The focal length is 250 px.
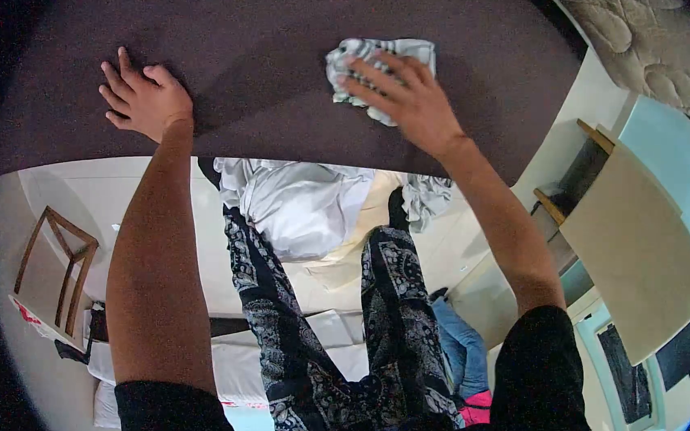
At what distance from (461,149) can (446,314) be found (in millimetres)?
1496

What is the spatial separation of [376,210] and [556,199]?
101.7 cm

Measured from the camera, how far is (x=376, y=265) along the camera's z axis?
31.55 inches

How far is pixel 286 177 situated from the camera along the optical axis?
1.860 feet

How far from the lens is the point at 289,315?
0.537 m

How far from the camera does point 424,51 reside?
25.4 cm

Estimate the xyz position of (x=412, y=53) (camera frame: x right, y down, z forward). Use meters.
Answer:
(0.082, -0.208, 0.261)

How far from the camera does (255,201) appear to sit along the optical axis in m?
0.595

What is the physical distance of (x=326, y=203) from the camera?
23.33 inches

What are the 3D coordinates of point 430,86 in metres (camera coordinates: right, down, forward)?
(0.103, -0.161, 0.266)

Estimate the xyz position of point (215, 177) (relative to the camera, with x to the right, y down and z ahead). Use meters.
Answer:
(-0.355, -0.102, 0.609)

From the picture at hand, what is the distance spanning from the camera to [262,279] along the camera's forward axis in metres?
0.575

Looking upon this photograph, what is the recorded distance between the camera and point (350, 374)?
131.2cm

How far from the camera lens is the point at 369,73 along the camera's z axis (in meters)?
0.270

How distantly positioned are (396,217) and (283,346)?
0.596 m

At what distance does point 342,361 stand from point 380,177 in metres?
1.177
